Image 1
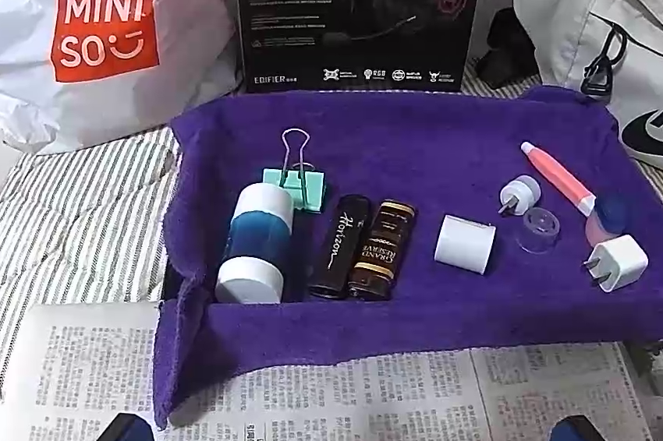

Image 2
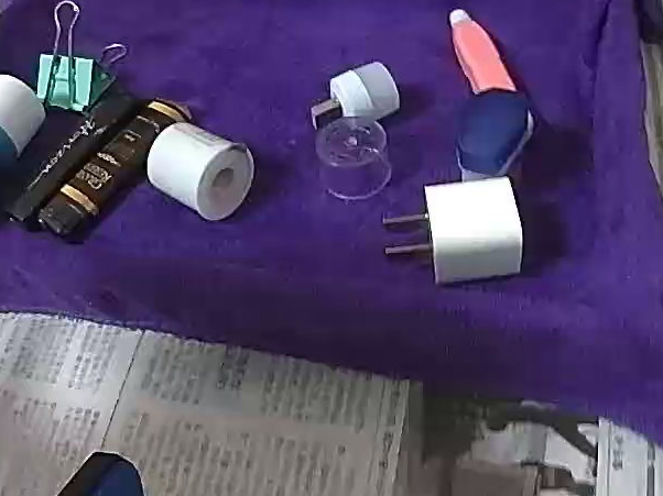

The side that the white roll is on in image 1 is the right.
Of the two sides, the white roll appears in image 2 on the left.
